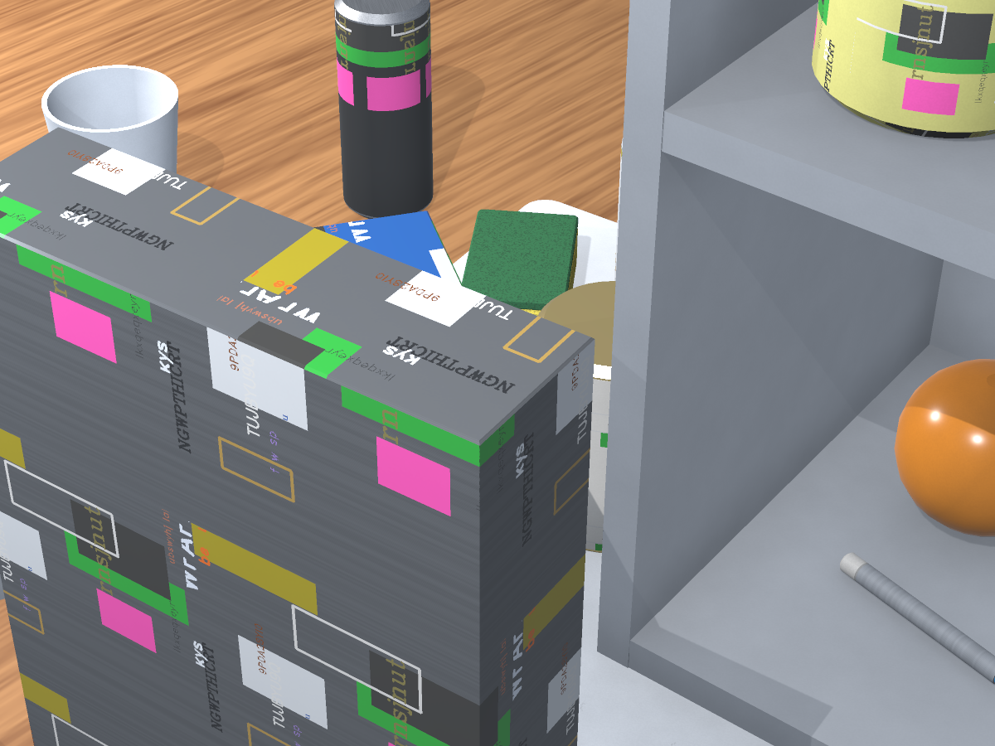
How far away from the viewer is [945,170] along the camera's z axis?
68.2 cm

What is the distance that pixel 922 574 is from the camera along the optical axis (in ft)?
2.98

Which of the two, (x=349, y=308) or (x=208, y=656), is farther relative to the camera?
(x=208, y=656)

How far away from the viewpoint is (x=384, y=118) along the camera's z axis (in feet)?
3.69

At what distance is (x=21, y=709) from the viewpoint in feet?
2.83

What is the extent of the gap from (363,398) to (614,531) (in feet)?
1.08

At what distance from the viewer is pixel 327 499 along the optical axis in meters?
0.56

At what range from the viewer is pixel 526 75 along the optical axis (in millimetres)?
1312

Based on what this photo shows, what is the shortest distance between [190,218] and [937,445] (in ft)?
1.38

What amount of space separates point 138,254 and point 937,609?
0.45m

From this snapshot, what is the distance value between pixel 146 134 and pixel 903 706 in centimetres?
49.9

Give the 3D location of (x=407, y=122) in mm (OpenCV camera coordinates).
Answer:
(-51, -142, 1131)

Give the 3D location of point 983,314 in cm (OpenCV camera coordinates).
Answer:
(24.7, -3.0, 101.6)

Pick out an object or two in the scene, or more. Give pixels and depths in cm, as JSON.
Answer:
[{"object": "can", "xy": [385, 105], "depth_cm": 112.0}]

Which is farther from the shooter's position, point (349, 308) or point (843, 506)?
point (843, 506)

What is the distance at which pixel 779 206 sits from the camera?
82.6 cm

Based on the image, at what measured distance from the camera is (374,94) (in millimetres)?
1116

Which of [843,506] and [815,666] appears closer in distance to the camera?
[815,666]
